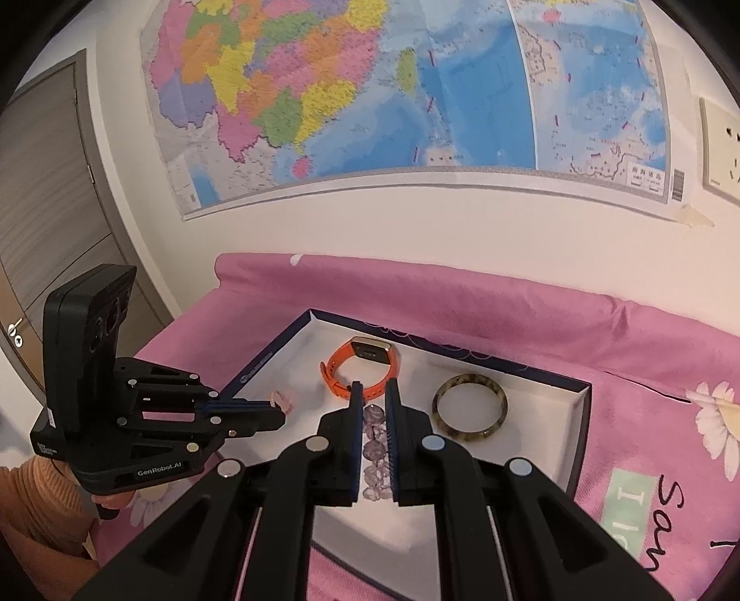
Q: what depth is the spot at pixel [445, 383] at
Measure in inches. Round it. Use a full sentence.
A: In this image, the depth of the spot at pixel [445, 383] is roughly 9 inches.
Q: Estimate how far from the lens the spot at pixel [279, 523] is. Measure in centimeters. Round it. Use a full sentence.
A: In camera coordinates, the spot at pixel [279, 523] has a depth of 5 centimeters.
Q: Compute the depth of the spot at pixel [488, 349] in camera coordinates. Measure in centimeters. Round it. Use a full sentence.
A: From where the picture was taken, the spot at pixel [488, 349] is about 27 centimeters away.
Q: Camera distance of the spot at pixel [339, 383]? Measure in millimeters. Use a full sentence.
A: Looking through the camera, the spot at pixel [339, 383] is about 246 millimeters away.
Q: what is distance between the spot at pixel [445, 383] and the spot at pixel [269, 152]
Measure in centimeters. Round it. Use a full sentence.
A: The Euclidean distance from the spot at pixel [445, 383] to the spot at pixel [269, 152] measures 37 centimeters.
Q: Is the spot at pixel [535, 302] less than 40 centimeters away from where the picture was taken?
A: yes
